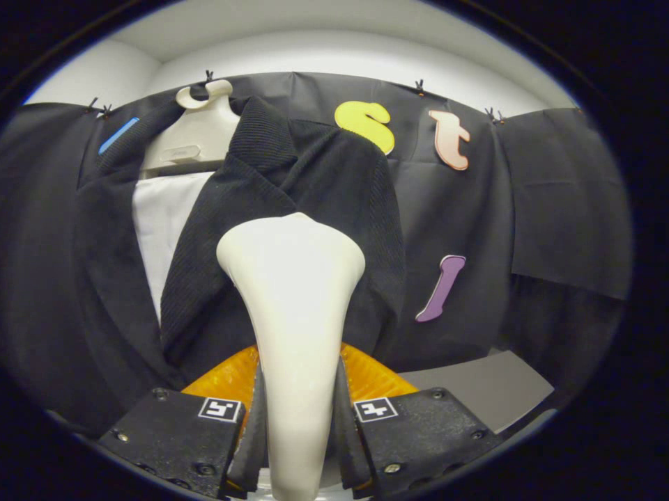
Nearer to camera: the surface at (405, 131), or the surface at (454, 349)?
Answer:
the surface at (405, 131)
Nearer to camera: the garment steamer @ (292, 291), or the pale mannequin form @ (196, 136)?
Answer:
the garment steamer
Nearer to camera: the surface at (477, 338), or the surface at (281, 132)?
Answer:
the surface at (281, 132)
